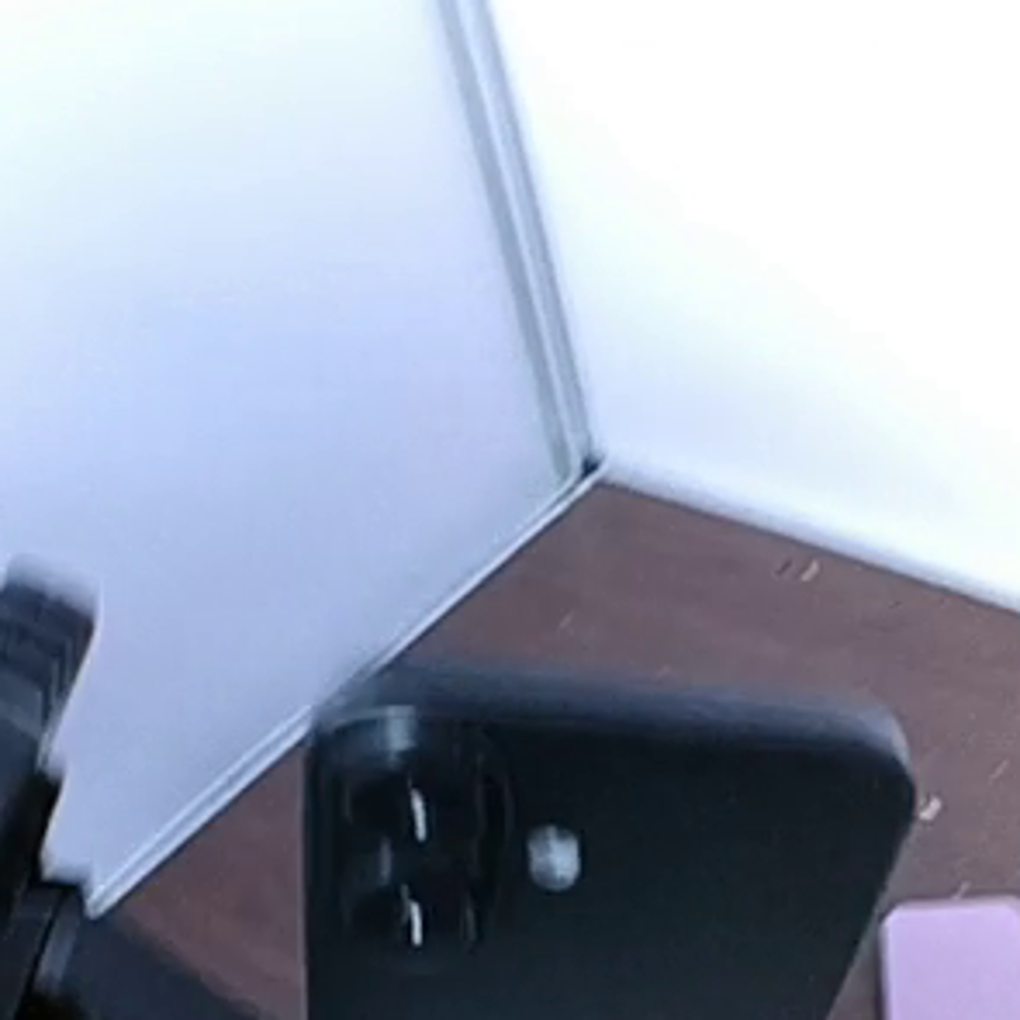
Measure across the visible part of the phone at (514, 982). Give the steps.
Physical size ≈ 7.1 cm
Endpoints: (309, 963), (826, 1012)
Size in the image = √((826 - 309)² + (1012 - 963)²) = 519 px
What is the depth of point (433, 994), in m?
0.152
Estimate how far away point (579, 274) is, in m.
0.817
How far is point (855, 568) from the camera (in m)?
0.744
